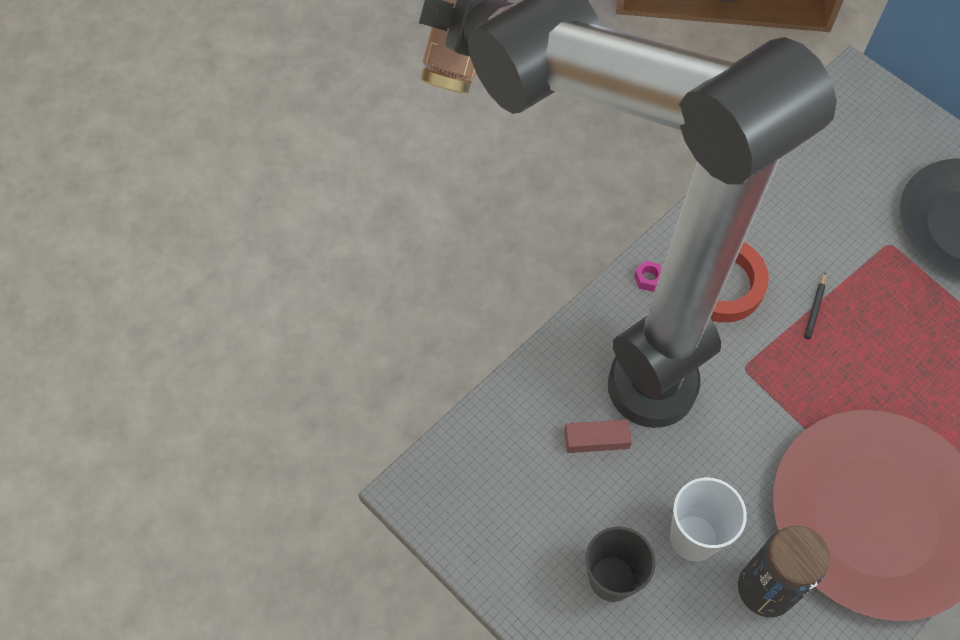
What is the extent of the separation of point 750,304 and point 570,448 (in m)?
0.292

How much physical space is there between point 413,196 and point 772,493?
1373 millimetres

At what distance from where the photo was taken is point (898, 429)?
4.312 ft

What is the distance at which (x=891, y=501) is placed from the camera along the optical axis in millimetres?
1290

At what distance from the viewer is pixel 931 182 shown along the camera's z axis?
4.854ft

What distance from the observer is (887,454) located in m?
1.313

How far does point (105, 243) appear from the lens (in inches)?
95.72

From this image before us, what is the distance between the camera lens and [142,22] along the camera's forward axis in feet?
8.895

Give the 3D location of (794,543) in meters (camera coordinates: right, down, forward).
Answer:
(0.312, 0.222, 1.122)

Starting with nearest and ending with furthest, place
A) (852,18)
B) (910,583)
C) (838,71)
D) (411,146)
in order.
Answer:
(910,583) → (838,71) → (411,146) → (852,18)

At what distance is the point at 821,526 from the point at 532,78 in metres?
0.650

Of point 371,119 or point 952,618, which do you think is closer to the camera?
point 952,618

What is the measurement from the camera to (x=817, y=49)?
2.692m

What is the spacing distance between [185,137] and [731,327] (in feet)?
5.180

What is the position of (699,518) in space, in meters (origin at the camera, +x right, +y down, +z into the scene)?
(0.249, 0.225, 1.279)

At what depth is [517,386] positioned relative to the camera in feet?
4.448

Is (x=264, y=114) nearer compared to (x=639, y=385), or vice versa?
(x=639, y=385)

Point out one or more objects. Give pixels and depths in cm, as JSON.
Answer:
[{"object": "jar", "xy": [783, 571], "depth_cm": 110.9}]
